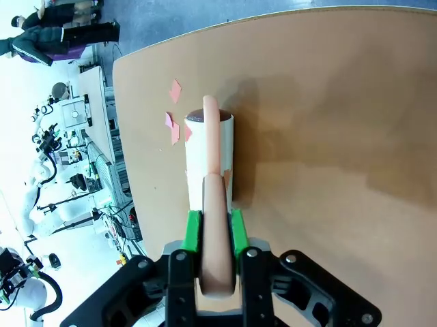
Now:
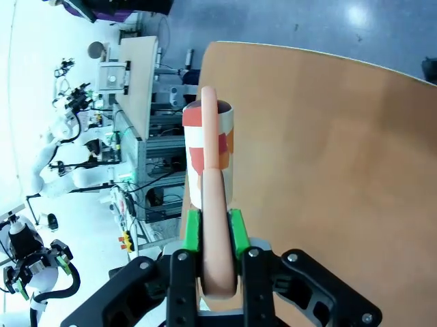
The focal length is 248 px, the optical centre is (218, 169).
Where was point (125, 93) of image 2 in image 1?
[89, 125]
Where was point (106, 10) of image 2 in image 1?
[59, 51]
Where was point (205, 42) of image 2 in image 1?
hidden
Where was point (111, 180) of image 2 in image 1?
[94, 208]
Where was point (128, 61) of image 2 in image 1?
[85, 94]
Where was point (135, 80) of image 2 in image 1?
[94, 110]
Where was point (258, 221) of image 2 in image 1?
[171, 200]
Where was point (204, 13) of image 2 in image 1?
[148, 31]
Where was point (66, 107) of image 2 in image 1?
[38, 150]
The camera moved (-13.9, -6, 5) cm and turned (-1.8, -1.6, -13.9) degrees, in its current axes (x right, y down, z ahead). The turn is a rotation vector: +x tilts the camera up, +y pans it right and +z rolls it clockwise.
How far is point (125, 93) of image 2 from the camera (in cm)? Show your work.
Match in image 1: (89, 125)
Lens distortion: too large to triangulate
Depth ≈ 167.4 cm
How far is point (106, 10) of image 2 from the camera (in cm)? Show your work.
Match in image 1: (59, 51)
Lens distortion: too large to triangulate
Depth ≈ 237.9 cm
